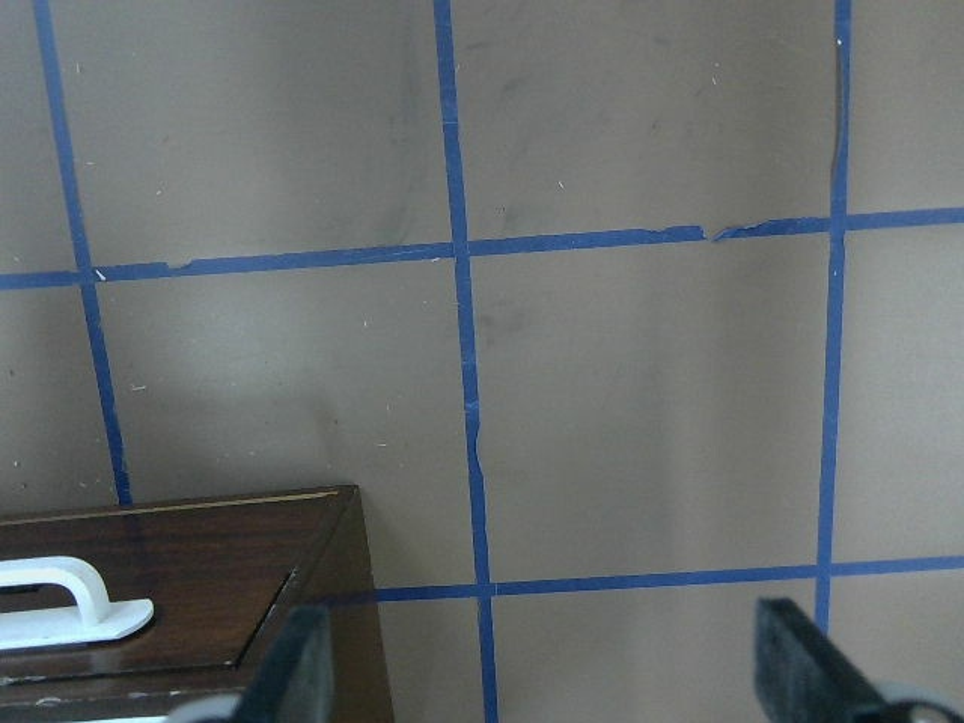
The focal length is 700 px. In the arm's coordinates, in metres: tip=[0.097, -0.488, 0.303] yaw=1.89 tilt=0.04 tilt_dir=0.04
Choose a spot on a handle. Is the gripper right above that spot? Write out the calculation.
Handle: at (98, 618)
Going straight down, the gripper lands at: (511, 383)
Gap right in the picture ≈ -0.194 m
Gap up in the picture ≈ -0.077 m
Picture right, in the arm's axes = (cos(yaw), sin(yaw)) = (cos(1.89), sin(1.89)) = (-0.314, 0.949)
Picture up, in the arm's axes = (-sin(yaw), cos(yaw)) = (-0.949, -0.314)
Move = gap right * picture right + gap up * picture up = -0.194 * (-0.314, 0.949) + (-0.077) * (-0.949, -0.314) = (0.134, -0.160) m
Target = tip + move = (0.097, -0.488) + (0.134, -0.160) = (0.231, -0.648) m
Distance to move = sqrt(0.134^2 + (-0.160)^2) = 0.209 m
Lined up (within 0.02 m)? 0.209 >= 0.02, so no
